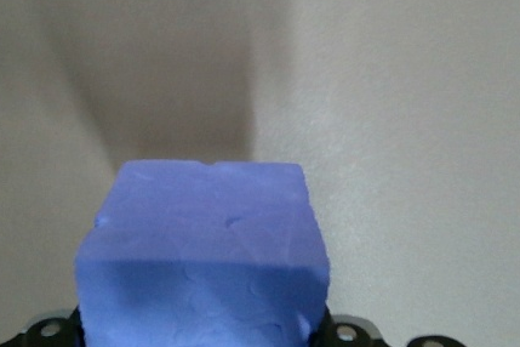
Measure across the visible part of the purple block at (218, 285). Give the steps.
Real size ≈ 5.9 cm
Edge pixels: (78, 285), (327, 285)
Size in the image = 327 - 78 = 249 px
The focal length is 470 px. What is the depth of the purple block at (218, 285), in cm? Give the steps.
Distance from the camera = focal length * real size / size in the image = 470 * 5.9 / 249 = 11.1 cm
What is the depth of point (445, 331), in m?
0.261
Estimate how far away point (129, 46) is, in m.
0.196
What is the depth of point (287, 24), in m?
0.195
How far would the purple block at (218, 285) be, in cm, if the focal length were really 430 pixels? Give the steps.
Distance from the camera = focal length * real size / size in the image = 430 * 5.9 / 249 = 10.2 cm
